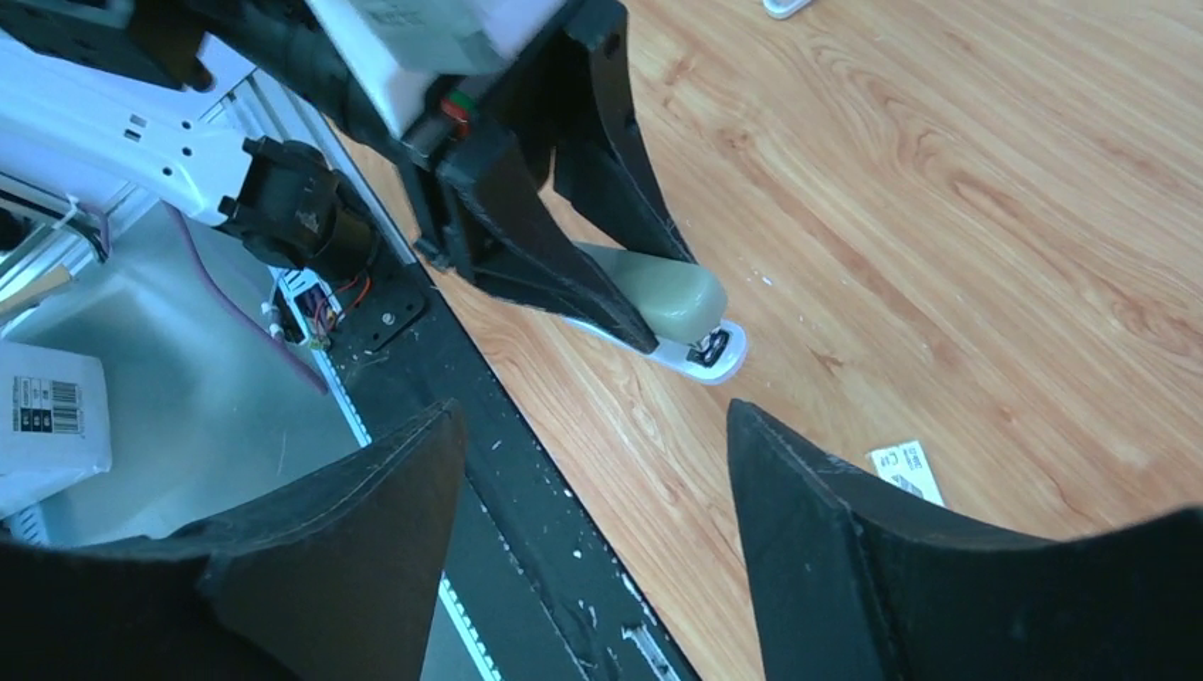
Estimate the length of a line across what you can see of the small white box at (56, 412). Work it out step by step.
True span ≈ 13.6 cm
Edges: (56, 351), (56, 493)
Span in pixels = 493 - 351 = 142 px
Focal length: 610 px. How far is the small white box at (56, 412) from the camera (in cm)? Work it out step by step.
Depth = focal length * true span / span in pixels = 610 * 13.6 / 142 = 58.4 cm
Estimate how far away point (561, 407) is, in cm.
47.8
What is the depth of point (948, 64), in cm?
45.7
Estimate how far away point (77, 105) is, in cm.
36.4
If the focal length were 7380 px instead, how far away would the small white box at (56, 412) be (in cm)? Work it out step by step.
Depth = focal length * true span / span in pixels = 7380 * 13.6 / 142 = 706.8 cm
